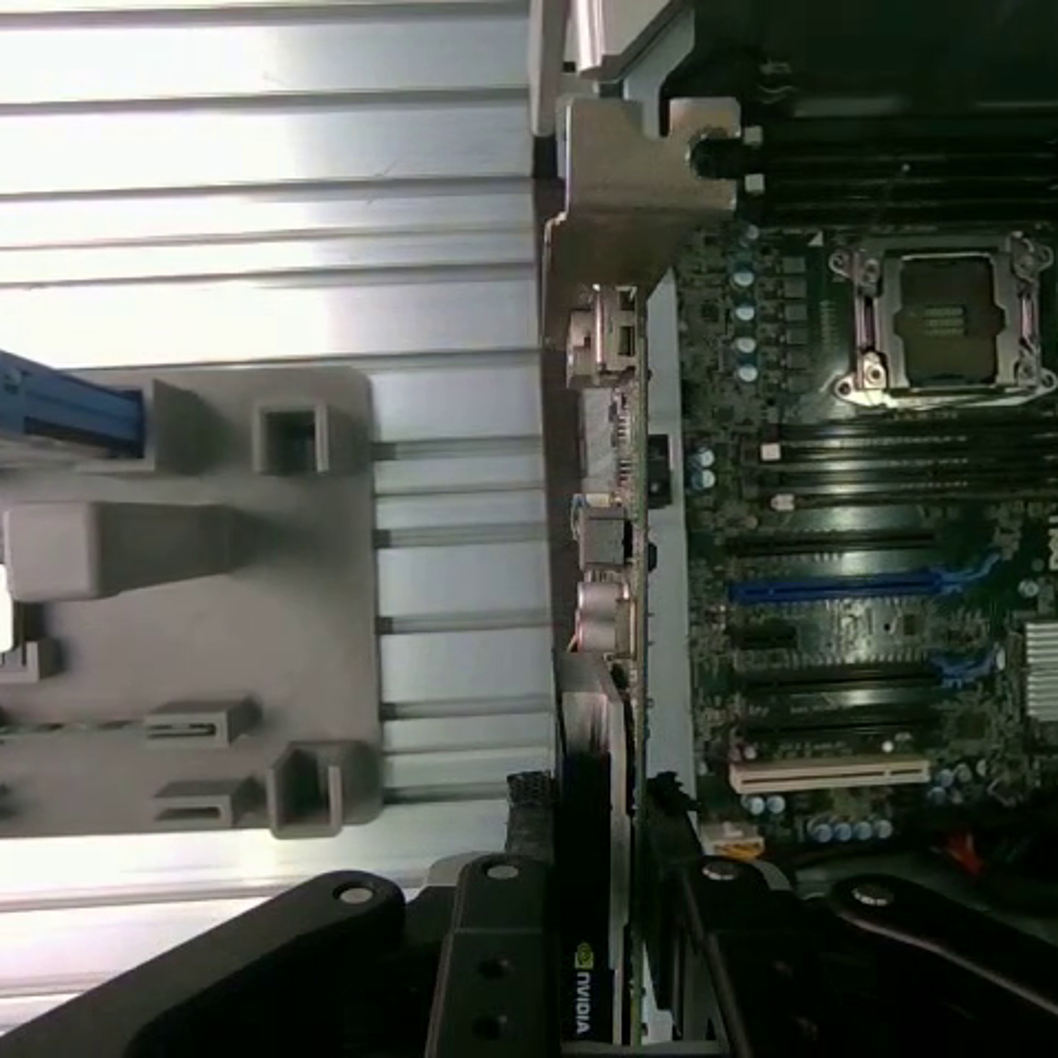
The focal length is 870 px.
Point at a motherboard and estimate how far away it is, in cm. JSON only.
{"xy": [968, 380], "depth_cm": 38.3}
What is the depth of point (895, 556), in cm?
38.6
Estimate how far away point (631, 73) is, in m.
0.243
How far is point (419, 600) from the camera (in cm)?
40.0
